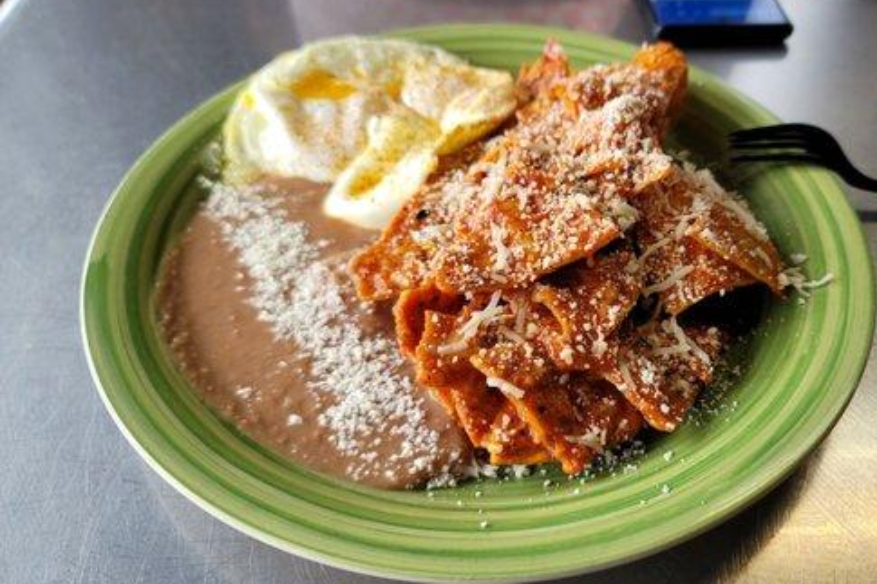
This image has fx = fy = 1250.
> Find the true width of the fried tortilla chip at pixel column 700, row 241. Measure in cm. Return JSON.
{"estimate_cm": 5.1}
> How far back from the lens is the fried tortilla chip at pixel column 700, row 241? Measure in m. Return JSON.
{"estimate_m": 0.374}
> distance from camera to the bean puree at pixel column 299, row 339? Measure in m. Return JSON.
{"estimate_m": 0.384}
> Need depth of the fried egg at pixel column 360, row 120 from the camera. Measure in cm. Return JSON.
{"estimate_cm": 45.2}
